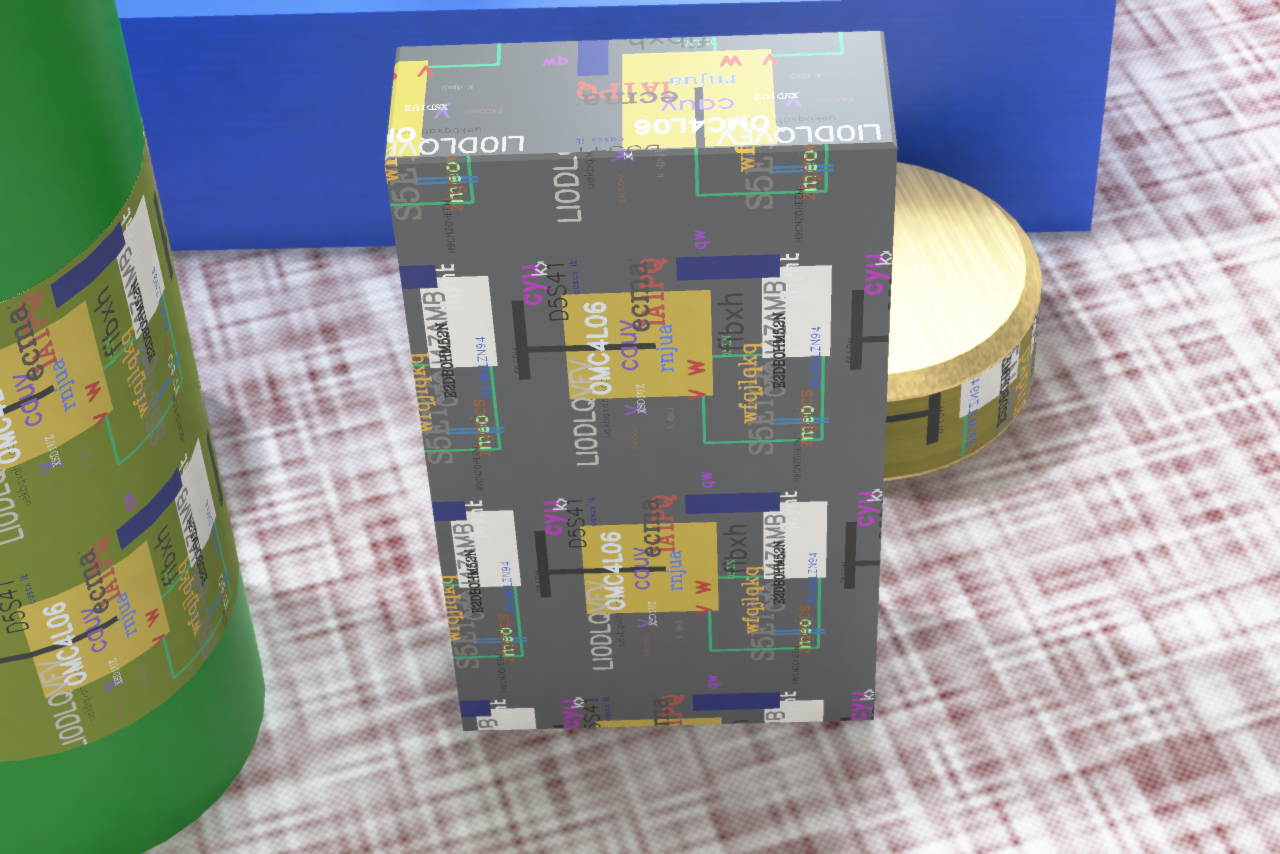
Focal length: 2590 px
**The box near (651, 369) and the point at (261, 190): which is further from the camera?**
point at (261, 190)

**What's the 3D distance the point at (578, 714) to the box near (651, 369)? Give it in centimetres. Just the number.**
10.4

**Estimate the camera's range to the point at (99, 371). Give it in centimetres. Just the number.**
46.3

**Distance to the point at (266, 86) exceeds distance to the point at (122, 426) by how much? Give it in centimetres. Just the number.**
16.9

